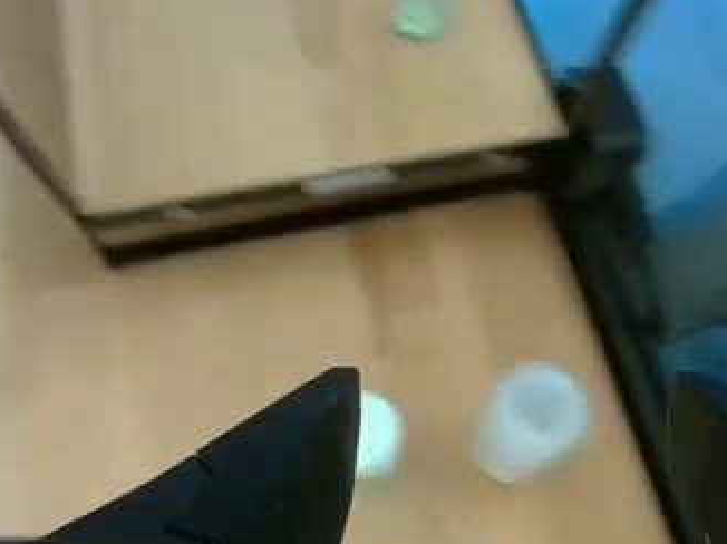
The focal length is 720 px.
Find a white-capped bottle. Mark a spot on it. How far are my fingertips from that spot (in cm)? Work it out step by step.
Where the fingertips would meet: at (517, 406), depth ≈ 11.0 cm
White-capped bottle: at (380, 438), depth ≈ 23.3 cm
Forward = object depth - fingertip depth = 23.3 - 11.0 = 12.3 cm
Right of the fingertips ≈ -3.3 cm
Down from the fingertips ≈ 3.2 cm
Straight-line distance = √(forward² + right² + down²) = √(12.3² + (-3.3)² + 3.2²) = 13.1 cm
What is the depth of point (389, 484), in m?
0.289
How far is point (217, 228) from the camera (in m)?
0.316
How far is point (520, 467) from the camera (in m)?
0.268
